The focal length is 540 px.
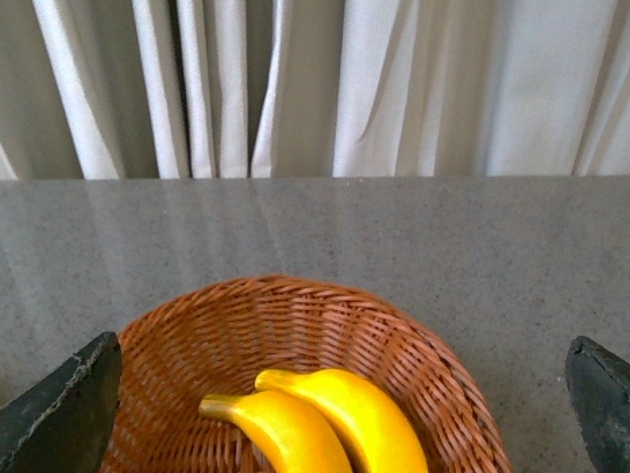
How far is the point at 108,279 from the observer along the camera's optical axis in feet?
1.559

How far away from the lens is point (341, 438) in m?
0.295

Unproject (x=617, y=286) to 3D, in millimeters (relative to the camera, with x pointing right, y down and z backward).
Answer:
(261, 43, -469)

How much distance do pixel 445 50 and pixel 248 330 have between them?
35.6 cm

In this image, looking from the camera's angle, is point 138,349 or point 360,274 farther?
point 360,274

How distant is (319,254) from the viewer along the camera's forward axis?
50.6 centimetres

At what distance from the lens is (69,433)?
7.9cm

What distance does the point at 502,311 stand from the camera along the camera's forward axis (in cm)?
44.2

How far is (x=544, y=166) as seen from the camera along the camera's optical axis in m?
0.618

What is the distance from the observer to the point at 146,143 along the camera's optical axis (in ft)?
2.088

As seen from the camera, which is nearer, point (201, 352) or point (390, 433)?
point (390, 433)

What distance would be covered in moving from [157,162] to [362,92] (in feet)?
0.875

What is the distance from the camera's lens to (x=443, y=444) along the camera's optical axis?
294 millimetres

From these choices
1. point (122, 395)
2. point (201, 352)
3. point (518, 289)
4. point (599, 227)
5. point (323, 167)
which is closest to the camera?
point (122, 395)

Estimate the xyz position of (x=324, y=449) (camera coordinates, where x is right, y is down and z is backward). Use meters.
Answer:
(0.005, 0.110, -0.278)

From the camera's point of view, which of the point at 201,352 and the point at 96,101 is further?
the point at 96,101

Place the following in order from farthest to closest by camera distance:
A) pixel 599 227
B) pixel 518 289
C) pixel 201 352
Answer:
pixel 599 227 > pixel 518 289 > pixel 201 352

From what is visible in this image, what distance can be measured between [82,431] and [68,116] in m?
0.588

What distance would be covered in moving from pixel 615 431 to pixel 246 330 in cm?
29.8

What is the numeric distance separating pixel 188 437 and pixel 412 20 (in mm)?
410

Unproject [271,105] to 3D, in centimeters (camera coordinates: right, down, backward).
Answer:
(-4.7, -14.0, -57.4)

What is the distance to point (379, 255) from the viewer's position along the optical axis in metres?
0.504

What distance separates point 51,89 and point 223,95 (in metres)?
0.204
